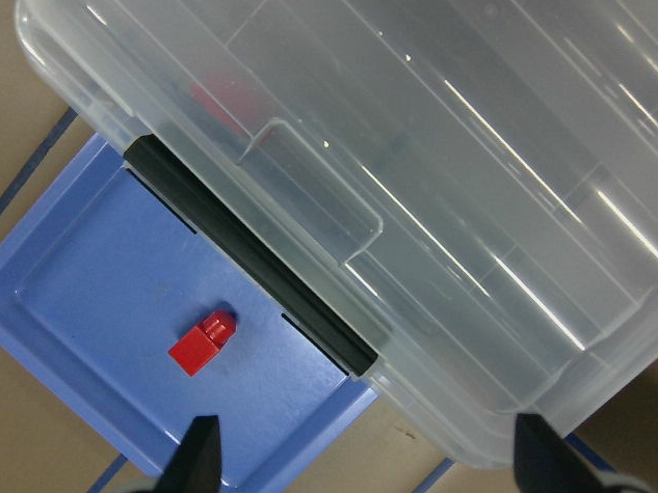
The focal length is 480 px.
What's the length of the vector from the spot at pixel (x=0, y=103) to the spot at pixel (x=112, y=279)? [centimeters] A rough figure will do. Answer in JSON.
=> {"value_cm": 19}
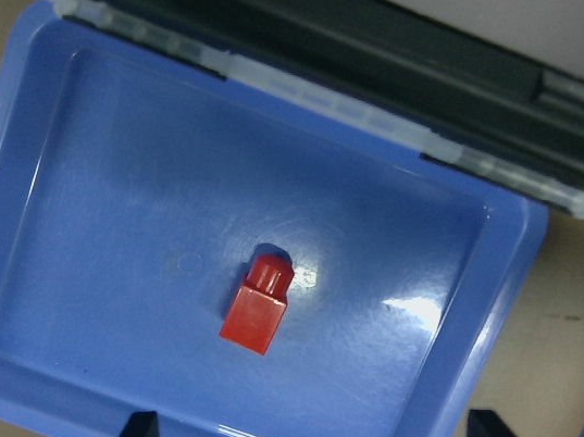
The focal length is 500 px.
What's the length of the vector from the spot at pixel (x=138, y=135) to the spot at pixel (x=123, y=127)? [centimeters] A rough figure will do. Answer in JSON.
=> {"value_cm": 1}
